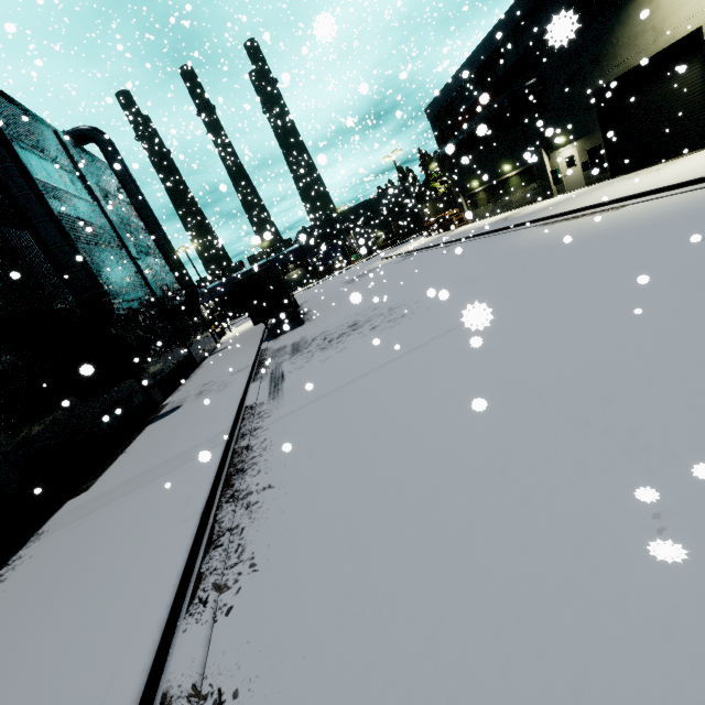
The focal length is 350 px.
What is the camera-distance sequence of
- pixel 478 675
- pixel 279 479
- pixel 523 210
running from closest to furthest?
1. pixel 478 675
2. pixel 279 479
3. pixel 523 210

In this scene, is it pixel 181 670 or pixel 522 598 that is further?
pixel 181 670

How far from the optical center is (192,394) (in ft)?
47.2

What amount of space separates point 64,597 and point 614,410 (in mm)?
7248

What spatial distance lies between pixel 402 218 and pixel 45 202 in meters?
52.4

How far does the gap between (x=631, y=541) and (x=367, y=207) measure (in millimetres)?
74939

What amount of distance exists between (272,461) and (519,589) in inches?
180

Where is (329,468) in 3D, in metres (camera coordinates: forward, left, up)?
(5.27, 0.34, -1.74)

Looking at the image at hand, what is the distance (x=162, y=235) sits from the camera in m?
23.7

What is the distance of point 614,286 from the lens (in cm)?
680

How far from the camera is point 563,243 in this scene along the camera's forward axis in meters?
11.6

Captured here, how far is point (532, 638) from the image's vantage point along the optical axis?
2316 mm

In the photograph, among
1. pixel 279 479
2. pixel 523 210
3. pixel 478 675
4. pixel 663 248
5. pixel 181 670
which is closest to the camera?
pixel 478 675

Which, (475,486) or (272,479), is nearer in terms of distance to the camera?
(475,486)

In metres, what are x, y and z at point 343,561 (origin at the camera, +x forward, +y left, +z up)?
(3.57, 0.09, -2.11)

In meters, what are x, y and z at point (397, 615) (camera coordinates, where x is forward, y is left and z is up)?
(2.84, -0.36, -2.12)

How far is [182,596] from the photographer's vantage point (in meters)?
3.94

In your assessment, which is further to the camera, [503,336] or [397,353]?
[397,353]

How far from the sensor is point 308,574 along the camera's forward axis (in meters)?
3.61

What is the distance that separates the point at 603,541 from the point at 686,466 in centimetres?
103

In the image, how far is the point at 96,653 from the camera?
138 inches

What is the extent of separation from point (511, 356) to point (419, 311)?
19.6 ft

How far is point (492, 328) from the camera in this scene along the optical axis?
7.54 metres
